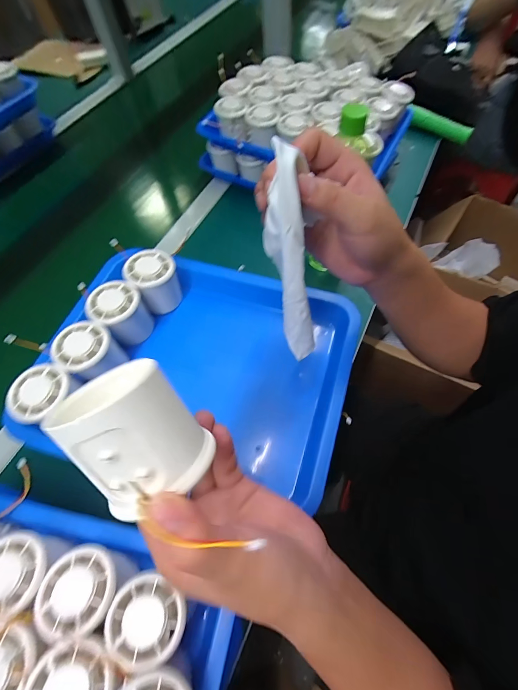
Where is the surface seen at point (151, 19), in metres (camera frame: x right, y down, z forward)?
(-0.289, -0.887, 0.947)

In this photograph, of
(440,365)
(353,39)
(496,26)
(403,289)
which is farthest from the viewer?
(496,26)

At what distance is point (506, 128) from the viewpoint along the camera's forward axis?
101.8cm

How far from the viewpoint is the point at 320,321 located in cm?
38.0

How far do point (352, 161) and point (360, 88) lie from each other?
18.56 inches

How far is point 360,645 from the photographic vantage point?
16.5 centimetres

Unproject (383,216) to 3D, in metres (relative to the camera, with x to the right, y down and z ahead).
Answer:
(0.093, -0.091, 0.224)

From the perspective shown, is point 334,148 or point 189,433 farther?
point 334,148

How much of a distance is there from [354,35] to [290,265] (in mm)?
948

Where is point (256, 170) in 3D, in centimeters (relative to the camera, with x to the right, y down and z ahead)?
(0.0, -31.1, 58.4)

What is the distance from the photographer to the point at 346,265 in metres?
0.268

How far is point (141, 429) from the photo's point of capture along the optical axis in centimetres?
12.5

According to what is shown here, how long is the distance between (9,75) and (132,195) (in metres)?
0.403

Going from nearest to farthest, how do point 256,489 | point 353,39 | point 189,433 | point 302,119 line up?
1. point 189,433
2. point 256,489
3. point 302,119
4. point 353,39

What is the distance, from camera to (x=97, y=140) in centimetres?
86.4

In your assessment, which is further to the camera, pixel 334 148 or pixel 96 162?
pixel 96 162

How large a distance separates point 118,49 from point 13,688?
3.698ft

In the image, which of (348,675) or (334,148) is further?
(334,148)

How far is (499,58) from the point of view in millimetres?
1056

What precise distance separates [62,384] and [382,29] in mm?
1132

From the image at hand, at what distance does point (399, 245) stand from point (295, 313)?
0.098 meters

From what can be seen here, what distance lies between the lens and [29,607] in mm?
218

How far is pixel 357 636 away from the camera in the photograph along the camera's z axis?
167 mm
